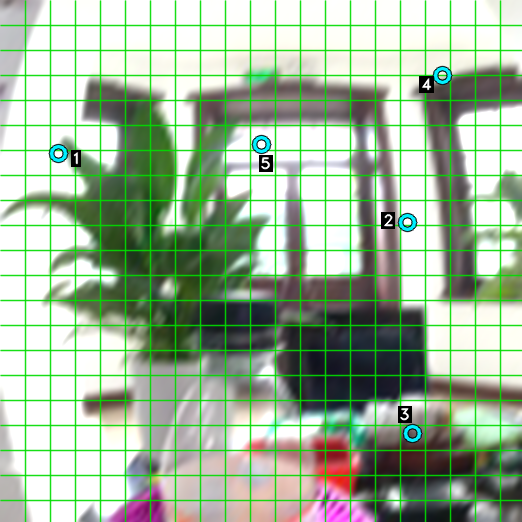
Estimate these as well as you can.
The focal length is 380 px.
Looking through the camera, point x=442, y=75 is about 320 cm away.
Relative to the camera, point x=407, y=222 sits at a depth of 340 cm.
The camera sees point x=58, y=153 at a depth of 129 cm.
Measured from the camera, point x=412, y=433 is 46 cm away.
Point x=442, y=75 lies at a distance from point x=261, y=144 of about 214 cm.
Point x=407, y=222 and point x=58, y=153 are 303 cm apart.
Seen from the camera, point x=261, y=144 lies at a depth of 401 cm.
